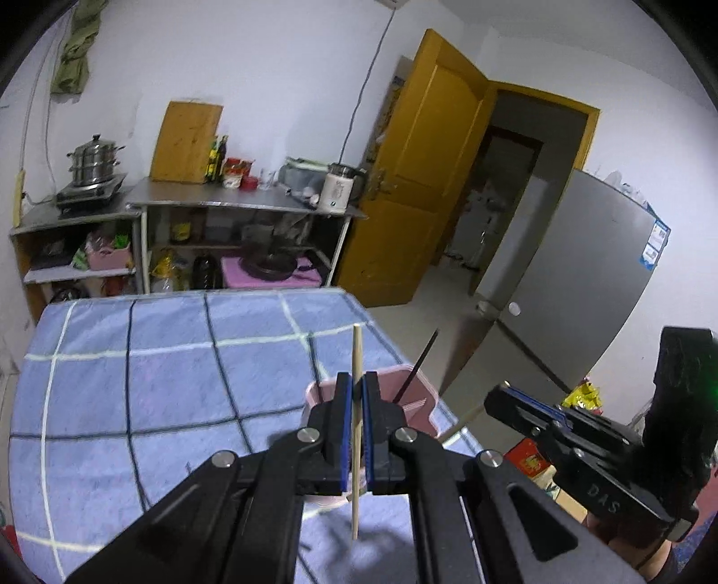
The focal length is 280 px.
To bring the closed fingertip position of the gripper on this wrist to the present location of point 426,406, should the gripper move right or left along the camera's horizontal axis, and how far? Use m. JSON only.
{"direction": "right", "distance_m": 0.087}

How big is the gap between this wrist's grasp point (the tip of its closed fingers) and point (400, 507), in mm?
290

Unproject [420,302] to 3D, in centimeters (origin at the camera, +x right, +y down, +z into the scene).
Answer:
(58.4, -6.0, 242.1)

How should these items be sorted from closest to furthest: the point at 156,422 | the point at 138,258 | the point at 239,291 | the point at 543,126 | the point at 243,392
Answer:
the point at 156,422, the point at 243,392, the point at 239,291, the point at 138,258, the point at 543,126

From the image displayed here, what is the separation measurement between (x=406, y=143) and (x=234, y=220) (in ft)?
3.452

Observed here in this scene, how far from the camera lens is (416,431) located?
7.8 centimetres

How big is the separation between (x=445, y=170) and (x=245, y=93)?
1328 mm

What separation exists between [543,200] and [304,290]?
270.1cm

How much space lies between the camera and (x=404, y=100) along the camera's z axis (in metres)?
1.150

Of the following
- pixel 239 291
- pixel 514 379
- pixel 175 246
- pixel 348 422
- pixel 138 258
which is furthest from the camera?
pixel 175 246

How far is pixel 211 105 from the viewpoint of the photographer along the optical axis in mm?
964

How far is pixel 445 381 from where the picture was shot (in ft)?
5.373

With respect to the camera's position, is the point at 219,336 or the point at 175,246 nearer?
the point at 219,336

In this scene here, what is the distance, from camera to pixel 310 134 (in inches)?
54.26

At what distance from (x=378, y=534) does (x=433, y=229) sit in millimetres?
1938

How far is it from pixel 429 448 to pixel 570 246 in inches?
44.55

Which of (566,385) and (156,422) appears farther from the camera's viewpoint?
(566,385)

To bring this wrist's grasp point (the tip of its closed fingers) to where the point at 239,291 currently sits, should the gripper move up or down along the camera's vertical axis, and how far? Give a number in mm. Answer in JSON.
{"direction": "up", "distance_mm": 71}

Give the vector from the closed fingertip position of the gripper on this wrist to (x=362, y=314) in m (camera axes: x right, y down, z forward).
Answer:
(0.018, -0.022, 0.517)

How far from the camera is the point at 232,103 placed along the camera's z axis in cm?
104.1

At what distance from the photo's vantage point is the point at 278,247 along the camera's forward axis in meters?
1.498

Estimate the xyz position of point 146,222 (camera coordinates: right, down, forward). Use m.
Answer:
(-0.855, -0.355, 0.853)

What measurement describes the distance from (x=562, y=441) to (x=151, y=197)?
51.37 inches

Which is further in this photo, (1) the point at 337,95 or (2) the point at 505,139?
(2) the point at 505,139

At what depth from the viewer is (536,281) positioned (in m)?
0.951

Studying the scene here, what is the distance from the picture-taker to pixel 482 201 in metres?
3.309

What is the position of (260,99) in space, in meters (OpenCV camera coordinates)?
(-0.508, -1.125, 1.103)
